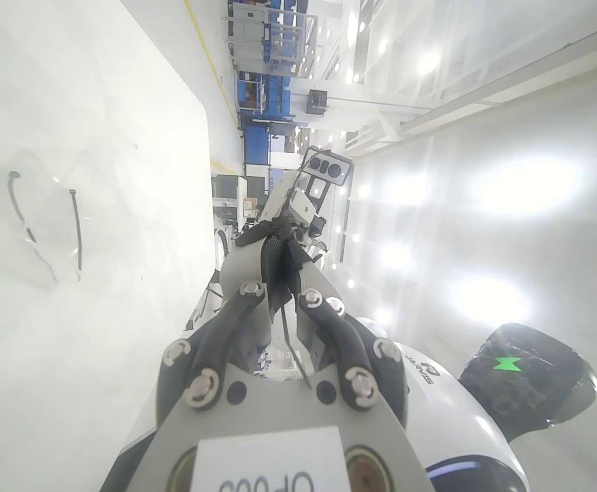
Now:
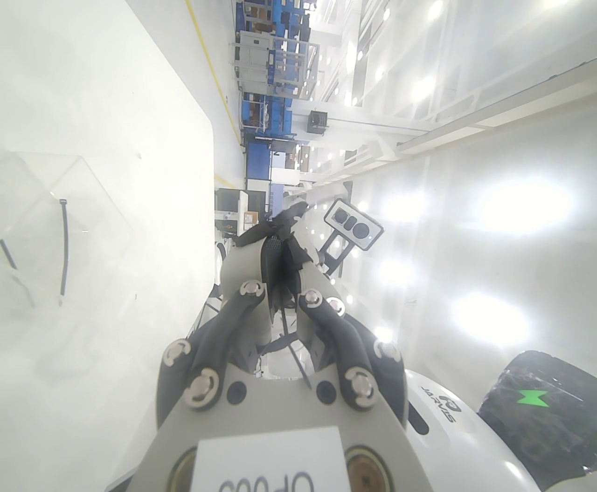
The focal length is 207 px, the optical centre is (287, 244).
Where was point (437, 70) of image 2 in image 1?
[444, 42]
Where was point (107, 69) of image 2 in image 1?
[101, 64]
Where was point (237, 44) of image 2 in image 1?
[230, 17]
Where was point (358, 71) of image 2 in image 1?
[360, 44]
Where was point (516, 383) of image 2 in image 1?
[494, 351]
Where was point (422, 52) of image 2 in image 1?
[428, 22]
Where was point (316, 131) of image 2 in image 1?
[316, 111]
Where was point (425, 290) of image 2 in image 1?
[425, 273]
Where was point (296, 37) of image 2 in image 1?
[293, 8]
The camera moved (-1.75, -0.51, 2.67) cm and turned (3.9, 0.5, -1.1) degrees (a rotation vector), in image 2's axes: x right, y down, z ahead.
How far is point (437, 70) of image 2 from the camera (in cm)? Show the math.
Same point in image 1: (444, 42)
Lens distortion: small
Corrected for the turn = (444, 42) rotated by (-3.9, -0.5, 1.1) degrees = (435, 72)
Parallax in x = 435 - 437 = -2 px, too small to triangulate
Depth: about 389.0 cm
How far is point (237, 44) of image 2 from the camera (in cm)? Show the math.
Same point in image 1: (230, 17)
Lens distortion: small
Corrected for the turn = (230, 17) rotated by (-3.9, -0.5, 1.1) degrees = (236, 45)
Parallax in x = 236 - 237 = -1 px, too small to triangulate
Depth: about 386.9 cm
